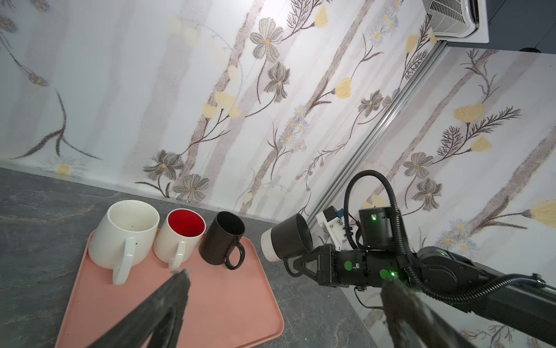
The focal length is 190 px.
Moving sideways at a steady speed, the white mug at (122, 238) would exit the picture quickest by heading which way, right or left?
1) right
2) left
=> 2
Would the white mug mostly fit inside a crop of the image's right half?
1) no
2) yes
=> 1
